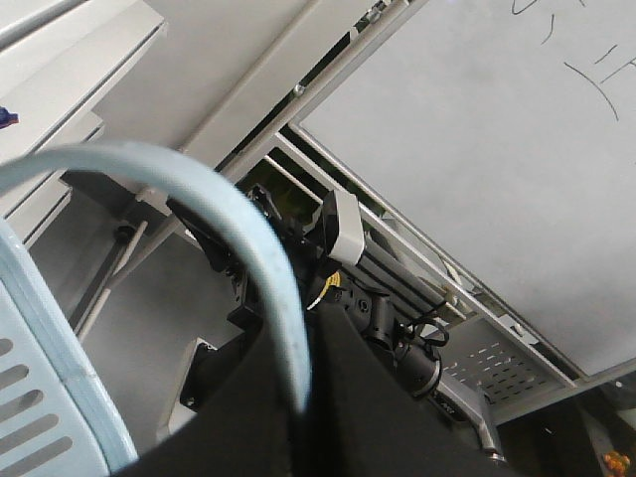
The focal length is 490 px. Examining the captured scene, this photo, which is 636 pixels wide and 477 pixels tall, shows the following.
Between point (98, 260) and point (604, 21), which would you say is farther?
point (98, 260)

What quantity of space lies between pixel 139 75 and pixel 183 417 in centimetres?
102.4

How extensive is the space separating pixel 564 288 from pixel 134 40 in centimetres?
111.1

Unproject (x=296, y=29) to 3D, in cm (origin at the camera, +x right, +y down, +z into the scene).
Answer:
(-2.8, -44.9, 119.3)

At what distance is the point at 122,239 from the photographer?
153.8 centimetres

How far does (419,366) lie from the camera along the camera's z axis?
51.0 centimetres

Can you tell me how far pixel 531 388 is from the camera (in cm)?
140.5

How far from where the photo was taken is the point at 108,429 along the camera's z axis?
276 mm

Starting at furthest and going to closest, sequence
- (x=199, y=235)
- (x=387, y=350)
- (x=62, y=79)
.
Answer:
(x=62, y=79), (x=387, y=350), (x=199, y=235)

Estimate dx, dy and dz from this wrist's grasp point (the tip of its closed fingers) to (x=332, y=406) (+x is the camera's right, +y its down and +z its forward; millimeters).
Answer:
(4, 1, -41)

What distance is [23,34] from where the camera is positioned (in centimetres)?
30.1

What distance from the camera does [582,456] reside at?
1.346 m

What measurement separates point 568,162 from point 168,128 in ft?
3.304

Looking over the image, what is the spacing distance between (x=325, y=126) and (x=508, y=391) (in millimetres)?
971

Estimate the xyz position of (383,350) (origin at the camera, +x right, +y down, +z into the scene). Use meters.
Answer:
(0.073, 0.132, 0.482)

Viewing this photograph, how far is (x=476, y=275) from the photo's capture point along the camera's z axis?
119.3 centimetres

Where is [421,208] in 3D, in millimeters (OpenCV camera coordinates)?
(253, -15, 1096)

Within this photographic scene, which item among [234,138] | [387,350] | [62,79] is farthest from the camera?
[234,138]

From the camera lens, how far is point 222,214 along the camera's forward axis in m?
0.084

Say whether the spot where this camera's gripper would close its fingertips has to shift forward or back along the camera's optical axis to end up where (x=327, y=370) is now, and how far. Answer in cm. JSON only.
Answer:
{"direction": "back", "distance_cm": 3.2}

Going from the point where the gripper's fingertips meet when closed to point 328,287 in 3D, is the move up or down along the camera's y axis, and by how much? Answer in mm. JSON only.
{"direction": "down", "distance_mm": 36}

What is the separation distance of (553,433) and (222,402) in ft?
5.475

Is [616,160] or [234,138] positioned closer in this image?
[616,160]

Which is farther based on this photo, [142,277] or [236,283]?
[142,277]

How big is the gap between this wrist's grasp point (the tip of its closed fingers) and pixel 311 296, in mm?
310

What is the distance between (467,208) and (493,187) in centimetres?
7.1

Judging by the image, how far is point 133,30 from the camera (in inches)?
39.38
